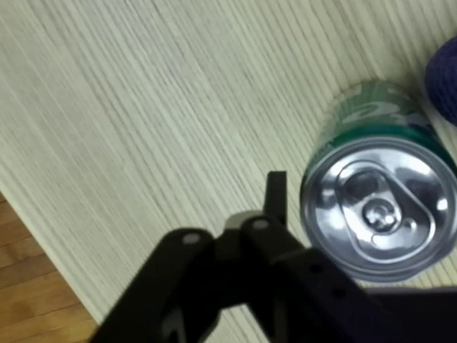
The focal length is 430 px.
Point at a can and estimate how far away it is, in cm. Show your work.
Pixel: (381, 188)
Edge pixels: (304, 228), (442, 146)
Span in the image = √((442 − 304)² + (228 − 146)²) = 161 px
True span ≈ 5.5 cm
Distance from the camera = focal length × true span / span in the image = 430 × 5.5 / 161 = 14.7 cm
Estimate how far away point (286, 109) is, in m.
0.244
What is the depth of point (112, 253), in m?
0.290
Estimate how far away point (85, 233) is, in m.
0.288
